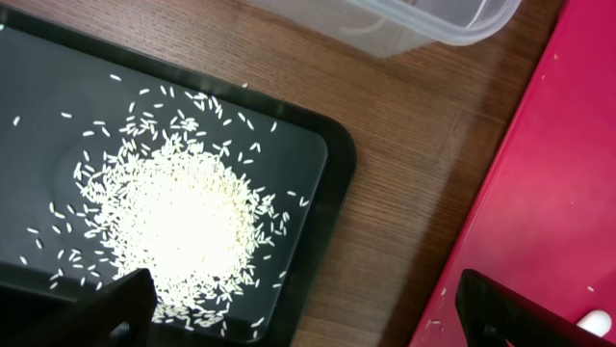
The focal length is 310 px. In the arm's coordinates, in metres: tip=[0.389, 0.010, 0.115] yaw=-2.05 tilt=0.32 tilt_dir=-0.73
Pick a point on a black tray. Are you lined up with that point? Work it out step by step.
Black tray: at (39, 96)
Going straight down, the gripper lands at: (292, 196)
Error right in the image ≈ -0.156 m
Error up in the image ≈ 0.064 m
Image right, in the arm's axes = (cos(yaw), sin(yaw)) = (cos(-2.05), sin(-2.05)) = (-0.461, -0.887)
Image up, in the arm's axes = (-sin(yaw), cos(yaw)) = (0.887, -0.461)
Move = error right × image right + error up × image up = -0.156 × (-0.461, -0.887) + 0.064 × (0.887, -0.461) = (0.129, 0.109) m
New position = tip + move = (0.389, 0.010) + (0.129, 0.109) = (0.518, 0.119) m
Length of the move = √(0.129² + 0.109²) = 0.169 m
Lined up (within 0.02 m)? 0.169 ≥ 0.02, so no
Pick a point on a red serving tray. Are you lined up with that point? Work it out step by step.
Red serving tray: at (568, 173)
Going straight down, the gripper lands at: (292, 196)
Error right in the image ≈ 0.209 m
Error up in the image ≈ 0.015 m
Image right, in the arm's axes = (cos(yaw), sin(yaw)) = (cos(-2.05), sin(-2.05)) = (-0.461, -0.887)
Image up, in the arm's axes = (-sin(yaw), cos(yaw)) = (0.887, -0.461)
Move = error right × image right + error up × image up = 0.209 × (-0.461, -0.887) + 0.015 × (0.887, -0.461) = (-0.083, -0.192) m
New position = tip + move = (0.389, 0.010) + (-0.083, -0.192) = (0.306, -0.182) m
Length of the move = √((-0.083)² + (-0.192)²) = 0.209 m
Lined up (within 0.02 m)? 0.209 ≥ 0.02, so no
